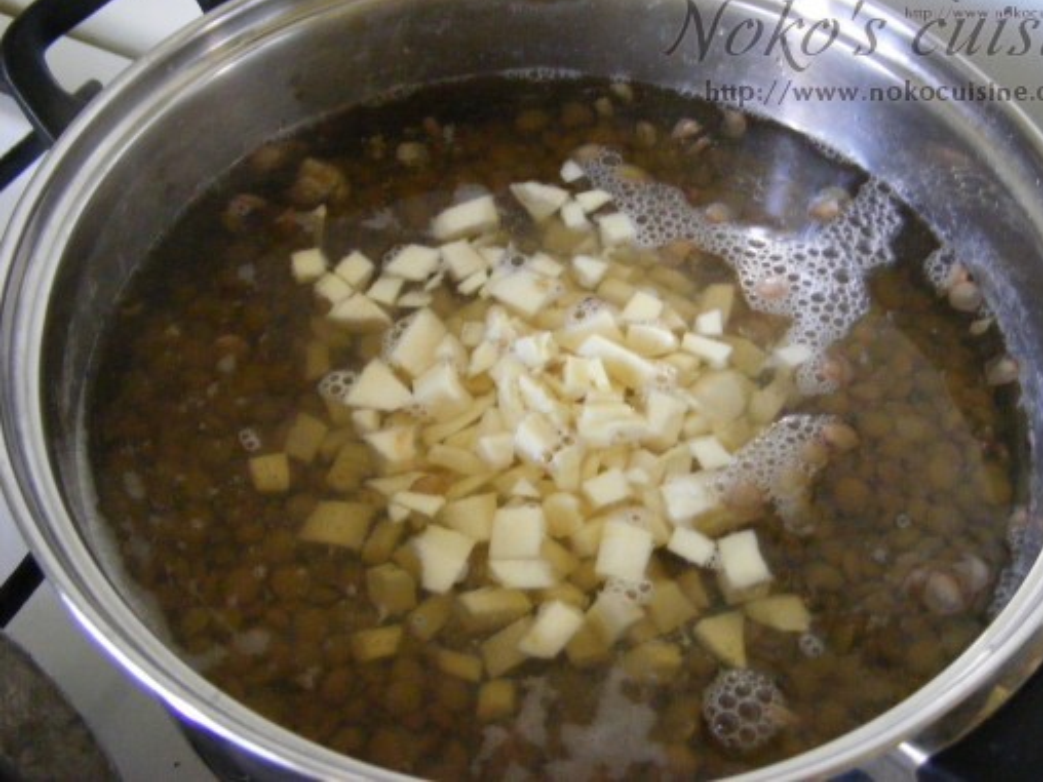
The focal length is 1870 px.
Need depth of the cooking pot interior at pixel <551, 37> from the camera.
0.45 meters

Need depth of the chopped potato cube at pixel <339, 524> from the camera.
0.40 meters

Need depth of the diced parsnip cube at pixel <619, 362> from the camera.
0.42 meters

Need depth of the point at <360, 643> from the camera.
0.38 meters

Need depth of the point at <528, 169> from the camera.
0.45 meters

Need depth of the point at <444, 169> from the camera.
0.45 meters

